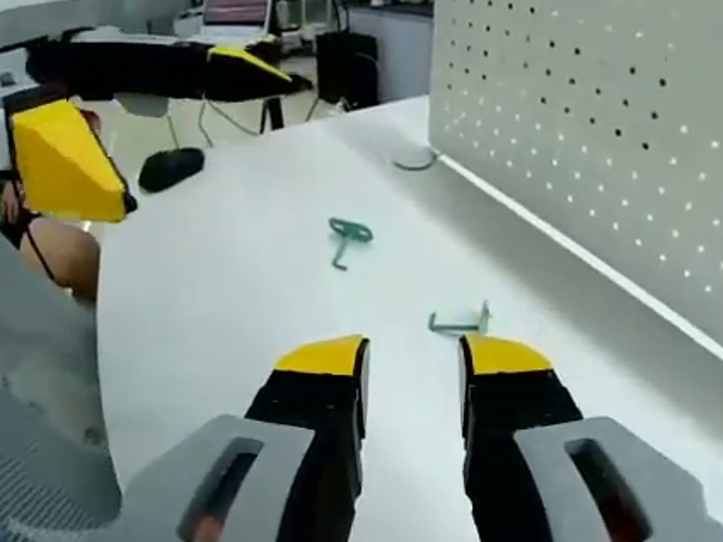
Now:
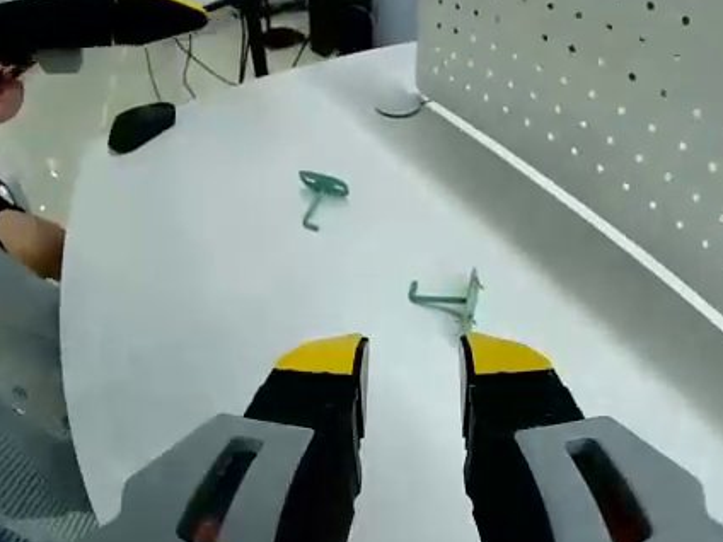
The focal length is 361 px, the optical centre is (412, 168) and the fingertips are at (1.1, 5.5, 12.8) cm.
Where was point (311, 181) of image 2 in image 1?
[339, 227]
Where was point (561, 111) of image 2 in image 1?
[558, 164]
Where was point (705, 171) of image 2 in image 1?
[682, 210]
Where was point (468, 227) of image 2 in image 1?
[479, 267]
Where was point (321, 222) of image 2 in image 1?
[348, 263]
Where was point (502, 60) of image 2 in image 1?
[506, 119]
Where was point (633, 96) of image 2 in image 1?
[619, 149]
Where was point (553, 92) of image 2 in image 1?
[551, 148]
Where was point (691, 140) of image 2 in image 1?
[669, 185]
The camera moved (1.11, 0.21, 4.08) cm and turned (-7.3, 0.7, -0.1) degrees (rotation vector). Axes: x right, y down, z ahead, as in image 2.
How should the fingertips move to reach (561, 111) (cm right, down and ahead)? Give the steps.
Match in image 1: (558, 164)
Lens distortion: small
With the camera's turn undone = (558, 164) rotated by (7.3, -0.7, 0.1) degrees = (554, 118)
Parallax in x = 554 - 561 = -7 px, too small to triangulate
Estimated depth ≈ 26.5 cm
Right of the camera ≈ 11.8 cm
Down from the camera ≈ -4.5 cm
From the fingertips = (right, down, depth) - fingertips = (11.8, -4.5, 26.5) - (1.1, 5.5, 12.8) = (10.7, -10.0, 13.7) cm
Would the fingertips close on that exact spot? no
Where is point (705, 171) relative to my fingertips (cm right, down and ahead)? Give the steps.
Match in image 1: (682, 210)
Lens distortion: too large to triangulate
Estimated depth ≈ 17.5 cm
Right of the camera ≈ 18.8 cm
Down from the camera ≈ 0.2 cm
From the fingertips = (right, down, depth) - fingertips = (18.8, 0.2, 17.5) - (1.1, 5.5, 12.8) = (17.7, -5.3, 4.7) cm
Would the fingertips close on that exact spot? no
